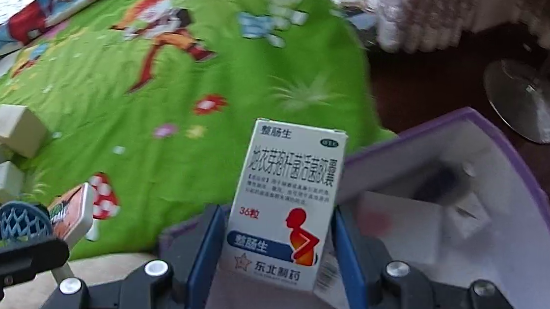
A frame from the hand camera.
Say the depth of the white medicine box @ x=291, y=205. Report lengths in centimetres. around 11.5 centimeters
would the white medicine box @ x=291, y=205 be more than 9 centimeters across
Yes or no? no
Estimate how far from the lens the purple-rimmed box @ x=530, y=183 is. Report lengths in centimetres. around 19.5 centimeters
